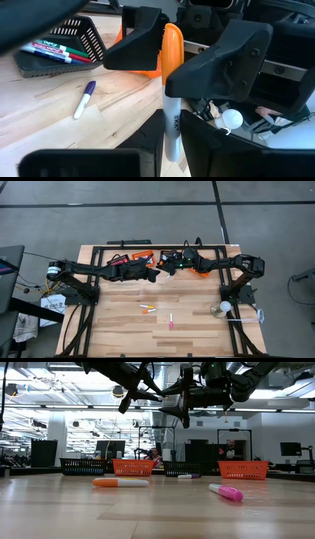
1. Which of these two is further from the camera: the purple-capped white marker at (84, 98), the orange-capped felt-tip marker at (171, 107)? Use a full sentence.
Seen from the camera, of the purple-capped white marker at (84, 98) and the orange-capped felt-tip marker at (171, 107) the further one is the purple-capped white marker.
2. How far is the surface at (152, 103) beyond the black basket at (54, 51) as seen from the camera? Use m. Use a full sentence.
The surface at (152, 103) is farther from the camera than the black basket at (54, 51) by 0.149 meters.
3. Estimate the real-world distance between the purple-capped white marker at (84, 98) and the orange-capped felt-tip marker at (171, 107). Use m. Use a full sentence.
Going straight from the purple-capped white marker at (84, 98) to the orange-capped felt-tip marker at (171, 107) covers 0.252 meters.
4. Where along the depth axis is the surface at (30, 94), counting from the camera? Use m. Use a full sentence.
Looking through the camera, the surface at (30, 94) is about 0.251 meters away.
